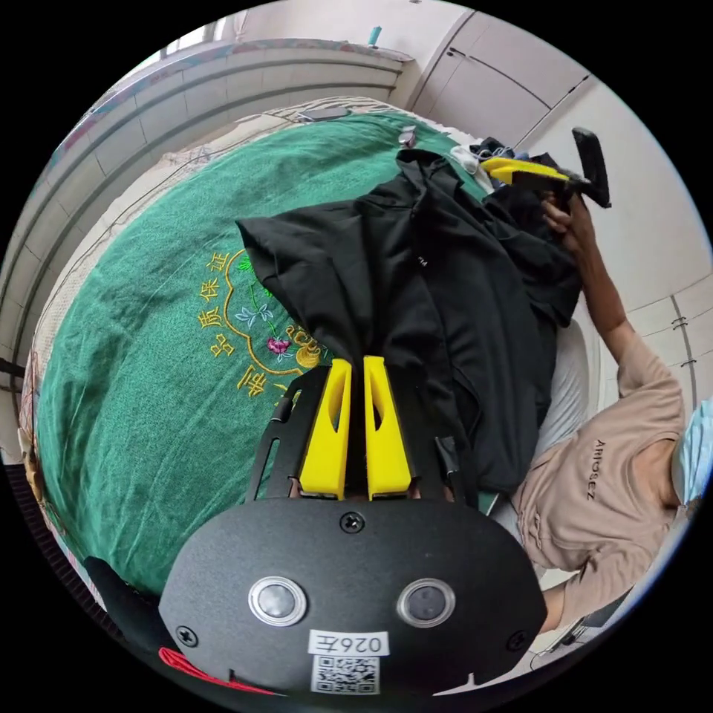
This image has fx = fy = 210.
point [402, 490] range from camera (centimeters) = 6
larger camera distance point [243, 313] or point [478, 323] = point [478, 323]
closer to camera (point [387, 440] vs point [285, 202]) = point [387, 440]
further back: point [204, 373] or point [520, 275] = point [520, 275]
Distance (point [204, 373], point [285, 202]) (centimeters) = 28
